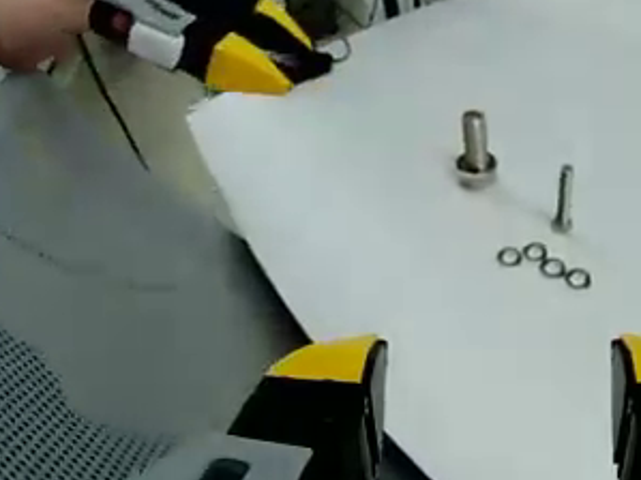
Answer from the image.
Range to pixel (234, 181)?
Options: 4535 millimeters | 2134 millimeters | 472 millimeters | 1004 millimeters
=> 472 millimeters
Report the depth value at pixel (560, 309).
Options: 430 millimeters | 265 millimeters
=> 265 millimeters
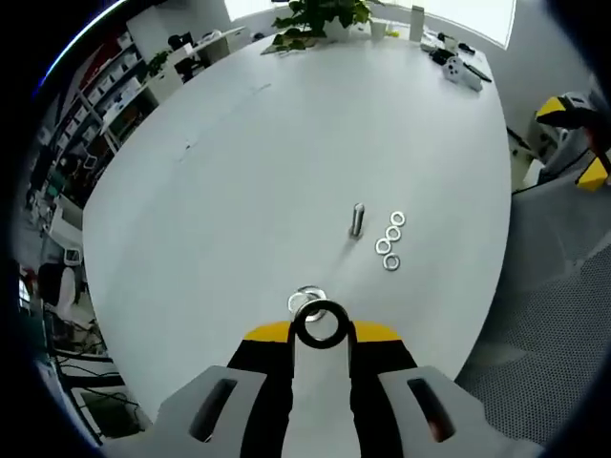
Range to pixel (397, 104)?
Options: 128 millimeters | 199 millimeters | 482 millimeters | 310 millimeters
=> 310 millimeters
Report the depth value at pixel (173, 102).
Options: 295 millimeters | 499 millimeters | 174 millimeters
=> 499 millimeters
